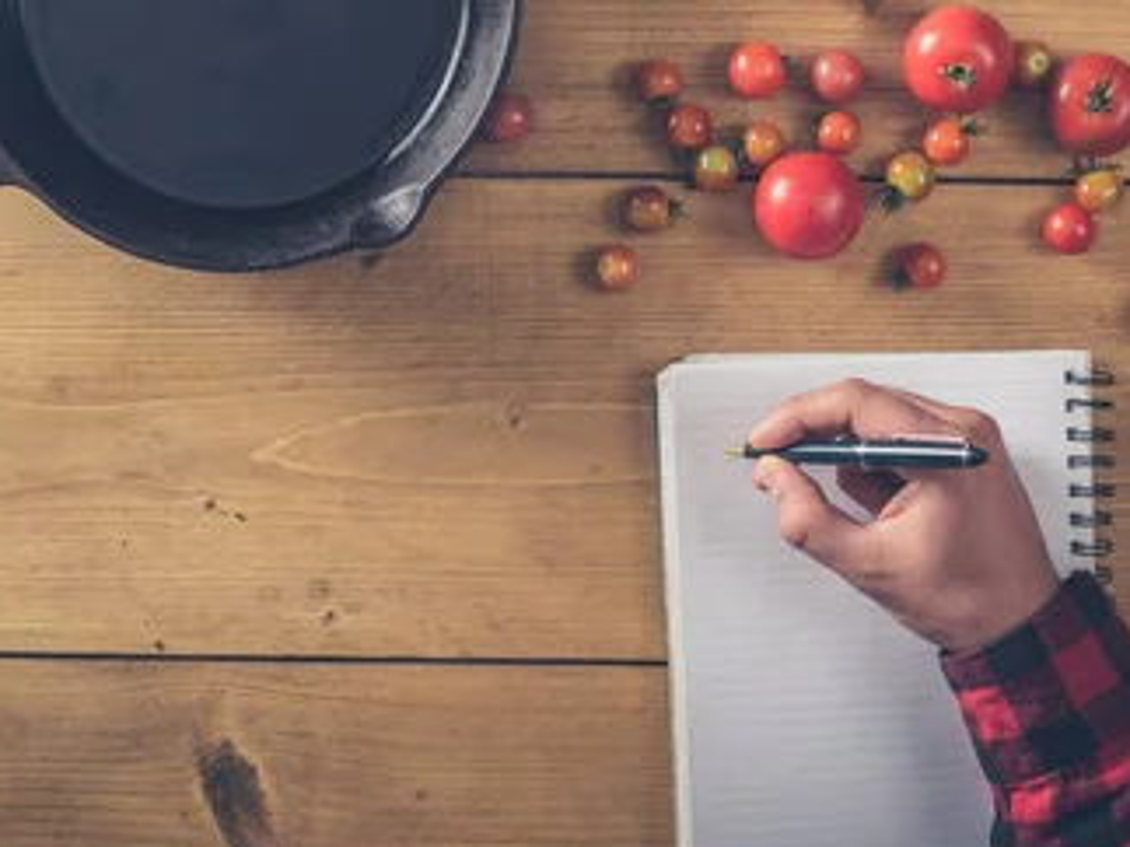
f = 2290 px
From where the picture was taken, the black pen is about 1.10 m away.
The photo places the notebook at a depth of 1.21 m.
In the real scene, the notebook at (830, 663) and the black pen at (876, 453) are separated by 0.16 m, point to point.
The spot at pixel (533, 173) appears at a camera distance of 1.21 m.
